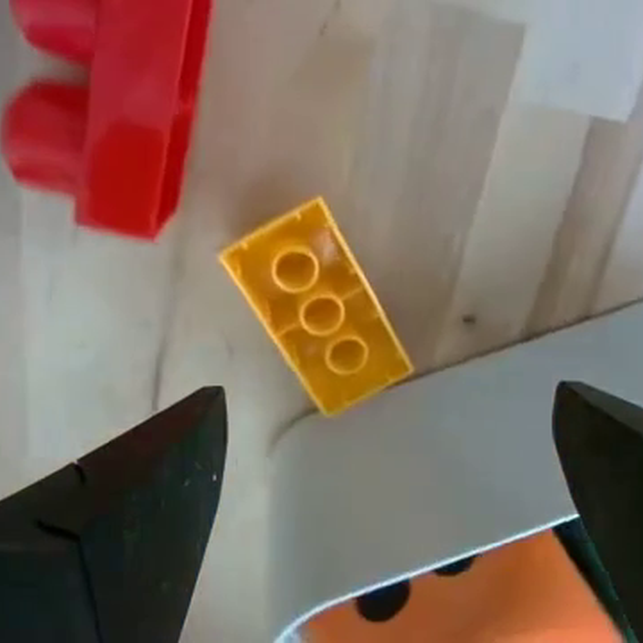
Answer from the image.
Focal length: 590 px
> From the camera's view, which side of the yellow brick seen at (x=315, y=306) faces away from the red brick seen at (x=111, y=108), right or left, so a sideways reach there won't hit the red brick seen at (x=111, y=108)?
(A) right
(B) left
(A) right
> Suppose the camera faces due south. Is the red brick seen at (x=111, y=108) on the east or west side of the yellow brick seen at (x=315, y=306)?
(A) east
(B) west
(A) east
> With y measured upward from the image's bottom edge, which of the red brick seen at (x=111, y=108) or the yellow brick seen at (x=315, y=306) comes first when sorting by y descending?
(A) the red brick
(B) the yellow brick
(A) the red brick
